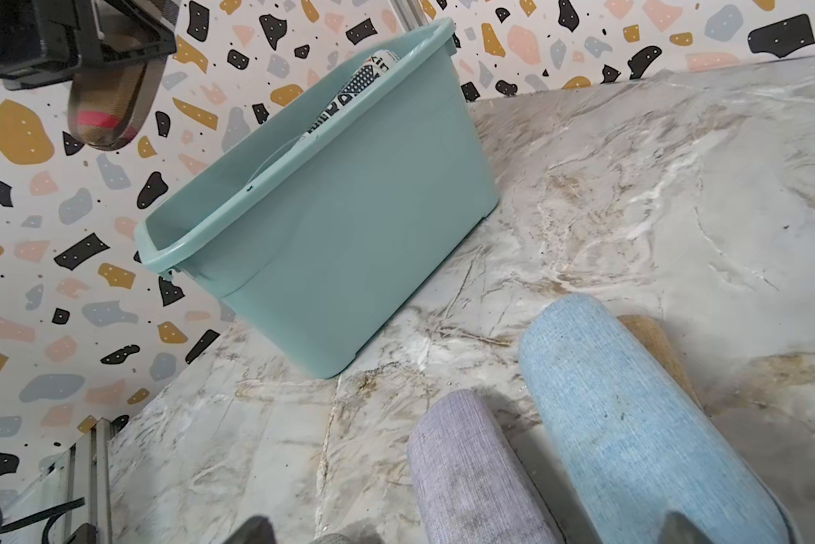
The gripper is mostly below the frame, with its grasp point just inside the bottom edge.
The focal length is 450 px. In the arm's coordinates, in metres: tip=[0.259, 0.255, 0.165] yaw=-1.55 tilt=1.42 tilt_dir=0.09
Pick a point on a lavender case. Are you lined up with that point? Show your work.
Lavender case: at (492, 529)
Going straight down, the gripper lands: below the picture
Error right in the picture ~ -0.042 m
Error up in the picture ~ 0.062 m
Picture right, in the arm's axes = (cos(yaw), sin(yaw)) = (cos(-1.55), sin(-1.55)) = (0.021, -1.000)
Picture up, in the arm's axes = (-sin(yaw), cos(yaw)) = (1.000, 0.021)
Move = error right * picture right + error up * picture up = -0.042 * (0.021, -1.000) + 0.062 * (1.000, 0.021) = (0.061, 0.043) m
New position = tip + move = (0.259, 0.255) + (0.061, 0.043) = (0.320, 0.298) m
Length of the move = sqrt(0.061**2 + 0.043**2) = 0.075 m
Lined up (within 0.02 m)? 0.075 >= 0.02, so no
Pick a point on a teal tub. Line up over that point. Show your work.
Teal tub: at (320, 219)
Going straight down, the gripper lands: below the picture
Error right in the picture ~ -0.140 m
Error up in the picture ~ 0.272 m
Picture right, in the arm's axes = (cos(yaw), sin(yaw)) = (cos(-1.55), sin(-1.55)) = (0.021, -1.000)
Picture up, in the arm's axes = (-sin(yaw), cos(yaw)) = (1.000, 0.021)
Move = error right * picture right + error up * picture up = -0.140 * (0.021, -1.000) + 0.272 * (1.000, 0.021) = (0.269, 0.146) m
New position = tip + move = (0.259, 0.255) + (0.269, 0.146) = (0.528, 0.401) m
Length of the move = sqrt(0.269**2 + 0.146**2) = 0.306 m
Lined up before moving (within 0.02 m)? 0.306 >= 0.02, so no
